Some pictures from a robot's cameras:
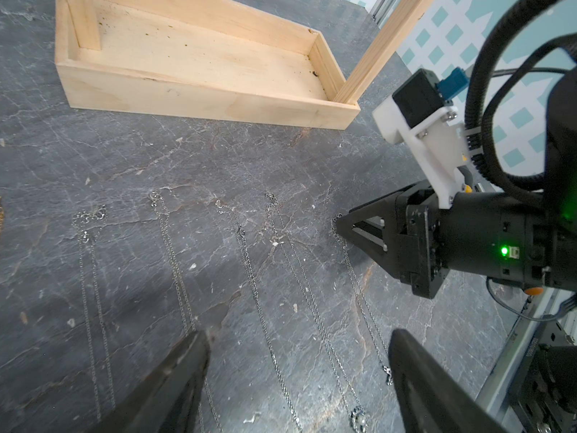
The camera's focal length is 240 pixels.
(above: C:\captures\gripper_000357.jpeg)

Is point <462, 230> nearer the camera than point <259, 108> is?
Yes
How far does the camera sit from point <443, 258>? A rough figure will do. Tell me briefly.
Depth: 18 centimeters.
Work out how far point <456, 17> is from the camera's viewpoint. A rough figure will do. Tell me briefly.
Roughly 55 centimeters from the viewpoint.
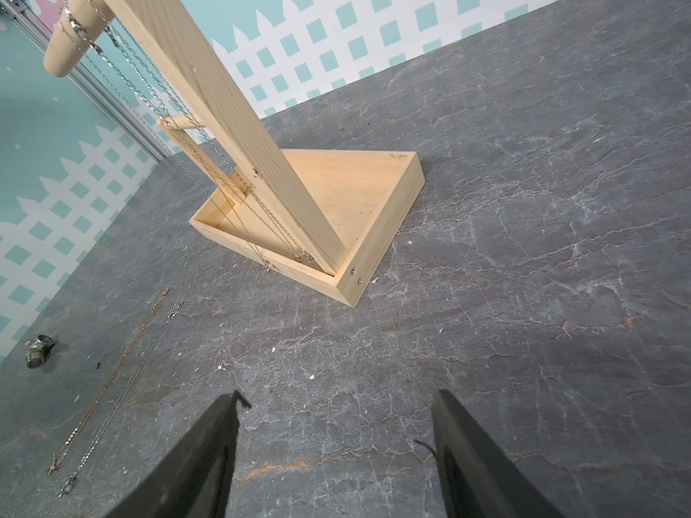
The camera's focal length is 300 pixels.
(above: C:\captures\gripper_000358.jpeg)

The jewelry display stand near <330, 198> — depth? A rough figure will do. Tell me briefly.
Estimated at 37 centimeters.
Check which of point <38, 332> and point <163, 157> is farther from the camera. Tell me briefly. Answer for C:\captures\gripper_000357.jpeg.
Point <163, 157>.
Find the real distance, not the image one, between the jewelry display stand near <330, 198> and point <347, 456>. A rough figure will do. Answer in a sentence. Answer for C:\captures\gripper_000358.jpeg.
I'd say 26 centimeters.
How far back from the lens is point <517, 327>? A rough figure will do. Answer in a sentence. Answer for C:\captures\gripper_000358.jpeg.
Its depth is about 21 centimeters.
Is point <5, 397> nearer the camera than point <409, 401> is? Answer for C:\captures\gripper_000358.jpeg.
No
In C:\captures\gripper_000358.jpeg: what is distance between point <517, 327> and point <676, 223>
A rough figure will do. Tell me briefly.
Estimated: 12 centimeters.
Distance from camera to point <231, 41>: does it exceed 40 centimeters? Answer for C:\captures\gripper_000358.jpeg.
Yes
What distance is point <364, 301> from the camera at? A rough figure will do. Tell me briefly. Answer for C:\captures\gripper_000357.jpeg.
Estimated at 24 centimeters.
